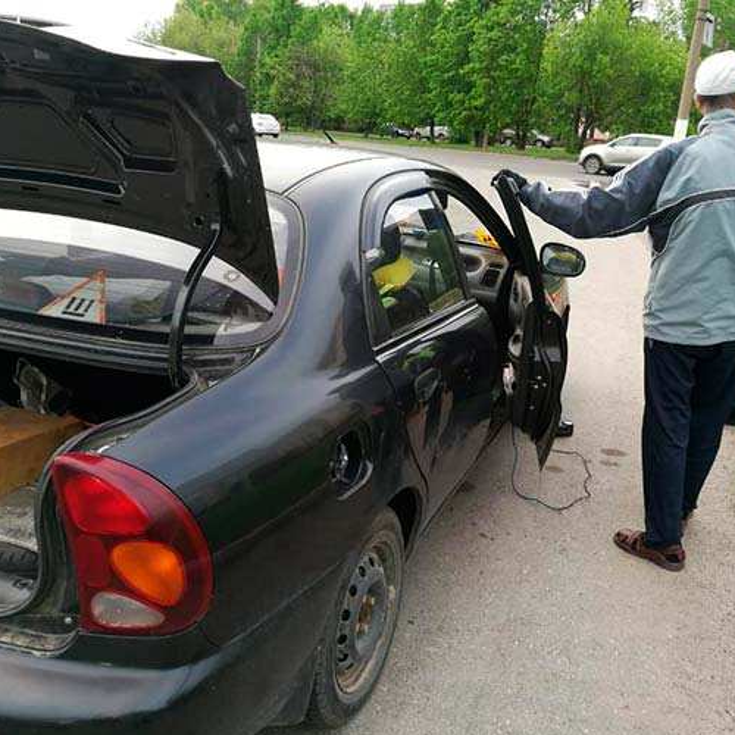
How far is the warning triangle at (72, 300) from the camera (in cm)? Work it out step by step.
Edge pixels: (39, 311), (107, 311)
Real size: about 19.7 cm
Size in pixels = 107 - 39 = 68 px
Focal length: about 770 px
Depth = focal length * real size / size in pixels = 770 * 19.7 / 68 = 223.1 cm
